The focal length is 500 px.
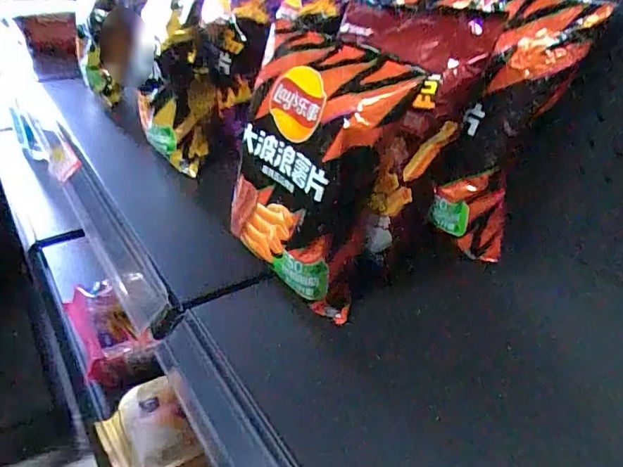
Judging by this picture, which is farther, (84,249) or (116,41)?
(84,249)

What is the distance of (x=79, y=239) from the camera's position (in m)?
1.059

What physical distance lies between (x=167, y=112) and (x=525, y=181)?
0.405m

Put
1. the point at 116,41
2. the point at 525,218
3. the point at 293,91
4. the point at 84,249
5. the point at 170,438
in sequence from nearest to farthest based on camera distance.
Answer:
the point at 293,91
the point at 525,218
the point at 170,438
the point at 116,41
the point at 84,249

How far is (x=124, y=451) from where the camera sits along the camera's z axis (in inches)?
24.12

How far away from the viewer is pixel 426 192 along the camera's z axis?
0.448 meters

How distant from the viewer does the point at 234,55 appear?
1.986ft

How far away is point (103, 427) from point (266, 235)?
40.1 centimetres

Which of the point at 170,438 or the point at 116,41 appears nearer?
the point at 170,438

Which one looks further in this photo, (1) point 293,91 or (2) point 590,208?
(2) point 590,208

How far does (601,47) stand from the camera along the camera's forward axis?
1.248 feet

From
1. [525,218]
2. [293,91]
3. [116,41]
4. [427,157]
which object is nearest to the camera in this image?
[293,91]

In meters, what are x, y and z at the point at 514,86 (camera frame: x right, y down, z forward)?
(0.169, -0.122, 0.415)

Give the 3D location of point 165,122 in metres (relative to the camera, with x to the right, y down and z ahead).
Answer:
(-0.179, -0.136, 0.614)

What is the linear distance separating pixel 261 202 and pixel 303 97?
10.2 cm

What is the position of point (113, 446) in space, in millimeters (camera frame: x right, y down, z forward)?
(-246, 265, 624)

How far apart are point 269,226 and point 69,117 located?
2.070ft

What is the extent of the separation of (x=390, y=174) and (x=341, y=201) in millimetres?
57

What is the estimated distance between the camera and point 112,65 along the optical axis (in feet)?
2.419

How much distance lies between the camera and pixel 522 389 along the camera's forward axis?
44.5 cm

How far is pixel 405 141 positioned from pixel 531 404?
0.256m

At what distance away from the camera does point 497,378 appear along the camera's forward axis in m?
0.451

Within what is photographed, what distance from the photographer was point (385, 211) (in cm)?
42.1
